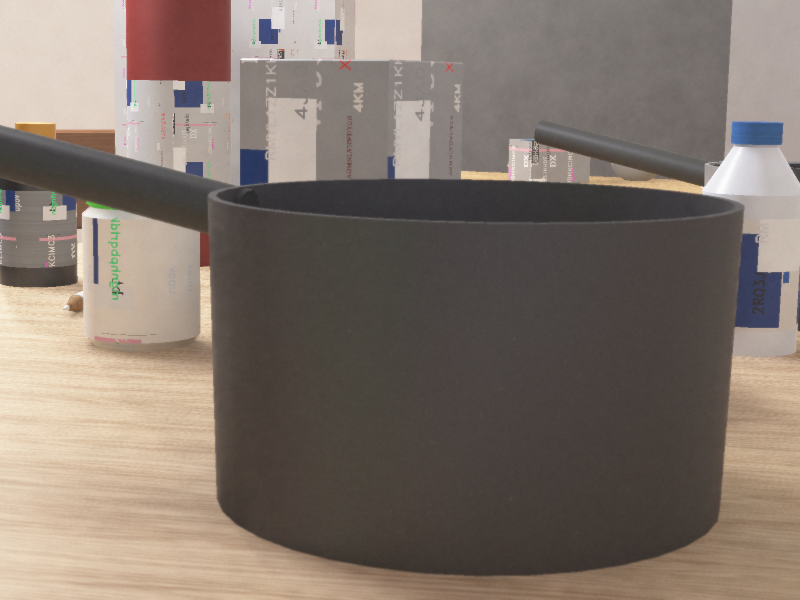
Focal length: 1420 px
Question: Which one is more distant from the lens: point (462, 172) or the pot @ (451, 359)?
Answer: point (462, 172)

Question: Which sits closer to the camera, point (284, 246) or point (303, 141), in this frame?
Answer: point (284, 246)

Question: Which has the larger distance to the camera, the bottle @ (763, 238) or point (406, 297)?
Answer: the bottle @ (763, 238)

Question: From this vantage point, how far off is the jar @ (139, 281)?
Answer: 81.2 cm

Question: Guess how far point (119, 153) is from the lens.
Answer: 130.6 cm

